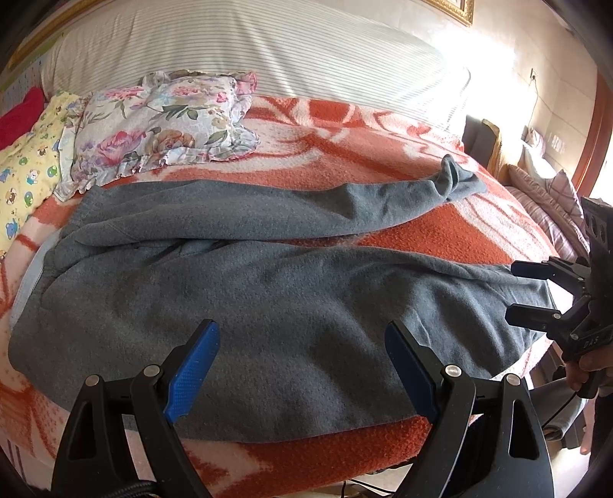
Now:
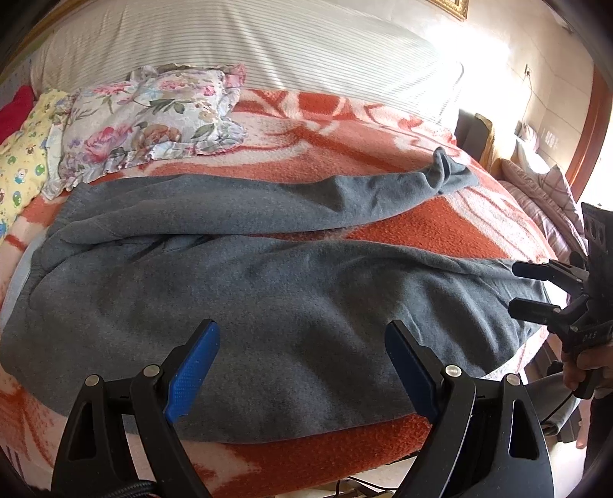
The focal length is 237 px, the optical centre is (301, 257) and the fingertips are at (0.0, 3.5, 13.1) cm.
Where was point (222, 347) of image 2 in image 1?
[236, 349]
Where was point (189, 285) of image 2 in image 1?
[205, 289]
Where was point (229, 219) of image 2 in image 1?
[245, 225]
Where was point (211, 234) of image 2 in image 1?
[227, 239]
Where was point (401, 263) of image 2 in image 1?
[411, 269]
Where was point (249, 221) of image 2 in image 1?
[264, 227]
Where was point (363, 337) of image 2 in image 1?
[374, 340]
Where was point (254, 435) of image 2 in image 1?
[268, 434]
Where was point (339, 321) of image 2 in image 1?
[351, 325]
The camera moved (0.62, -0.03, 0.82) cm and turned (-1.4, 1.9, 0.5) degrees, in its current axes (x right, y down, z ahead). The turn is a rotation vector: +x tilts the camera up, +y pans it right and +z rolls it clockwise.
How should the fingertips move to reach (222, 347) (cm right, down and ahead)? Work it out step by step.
In image 1: (236, 349)
Lens distortion: small
Corrected for the turn = (236, 349) rotated by (1.4, -1.9, -0.5) degrees = (229, 344)
Shift in x = 229 - 222 = 7 px, too small to triangulate
Depth by eye: about 18.1 cm
Right of the camera: about -6.7 cm
Down from the camera: about 7.5 cm
From the fingertips = (right, down, depth) - fingertips = (-6.7, 7.5, 18.1) - (0.0, 3.5, 13.1) = (-6.7, 4.0, 5.0) cm
Between the fingers? no
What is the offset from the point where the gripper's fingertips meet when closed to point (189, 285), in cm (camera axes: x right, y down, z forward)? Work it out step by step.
In image 1: (205, 289)
Lens distortion: small
Corrected for the turn = (205, 289) rotated by (1.4, -1.9, -0.5) degrees = (196, 284)
Shift in x = 196 - 189 = 7 px, too small to triangulate
Depth by eye: about 20.5 cm
Right of the camera: about -10.6 cm
Down from the camera: about 2.7 cm
From the fingertips = (right, down, depth) - fingertips = (-10.6, 2.7, 20.5) - (0.0, 3.5, 13.1) = (-10.6, -0.8, 7.4) cm
Between the fingers? no
